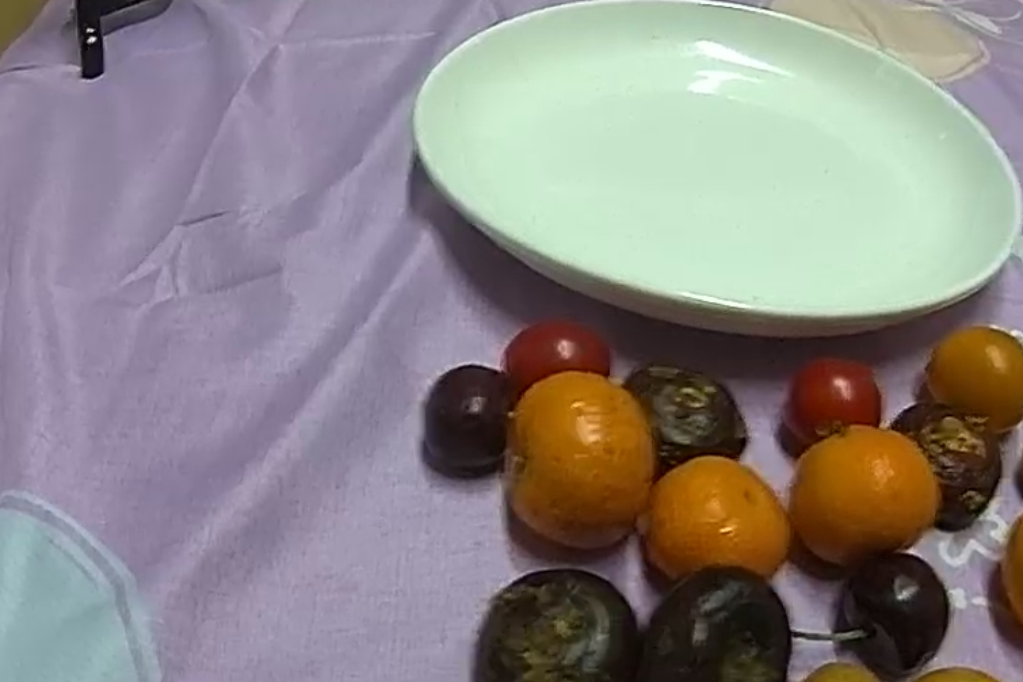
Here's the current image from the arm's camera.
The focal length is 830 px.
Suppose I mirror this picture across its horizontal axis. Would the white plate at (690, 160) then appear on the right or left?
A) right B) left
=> A)
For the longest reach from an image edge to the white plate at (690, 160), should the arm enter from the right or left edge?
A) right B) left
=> B)
